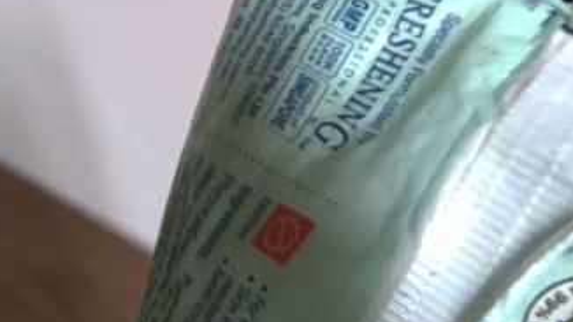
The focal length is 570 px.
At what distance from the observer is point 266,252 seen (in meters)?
0.064

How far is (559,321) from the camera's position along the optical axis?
0.296 feet

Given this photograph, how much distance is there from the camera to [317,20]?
0.072 metres

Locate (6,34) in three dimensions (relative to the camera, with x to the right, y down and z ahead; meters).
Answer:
(-0.248, -0.112, 0.487)

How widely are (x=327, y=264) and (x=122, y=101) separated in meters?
0.490

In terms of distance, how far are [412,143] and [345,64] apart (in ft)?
0.043

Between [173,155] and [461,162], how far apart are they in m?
0.512

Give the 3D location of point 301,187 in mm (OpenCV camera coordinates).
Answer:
(1, 3, 65)

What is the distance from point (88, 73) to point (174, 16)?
10.2cm

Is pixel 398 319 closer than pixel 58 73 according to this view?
Yes

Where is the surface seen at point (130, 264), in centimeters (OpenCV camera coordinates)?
(-17.1, 11.3, 60.3)

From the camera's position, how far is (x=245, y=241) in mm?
66

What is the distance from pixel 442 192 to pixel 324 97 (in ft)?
0.059

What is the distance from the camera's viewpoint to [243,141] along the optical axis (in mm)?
70

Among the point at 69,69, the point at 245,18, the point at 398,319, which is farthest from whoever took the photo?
the point at 69,69

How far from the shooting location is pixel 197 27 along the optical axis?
0.469m

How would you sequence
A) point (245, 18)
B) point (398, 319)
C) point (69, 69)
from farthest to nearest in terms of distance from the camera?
point (69, 69), point (245, 18), point (398, 319)

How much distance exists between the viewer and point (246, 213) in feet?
0.220

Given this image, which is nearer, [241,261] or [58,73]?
[241,261]

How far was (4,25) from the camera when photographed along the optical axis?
48.1 cm

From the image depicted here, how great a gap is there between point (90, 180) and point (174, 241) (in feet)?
1.797

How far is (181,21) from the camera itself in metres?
0.468
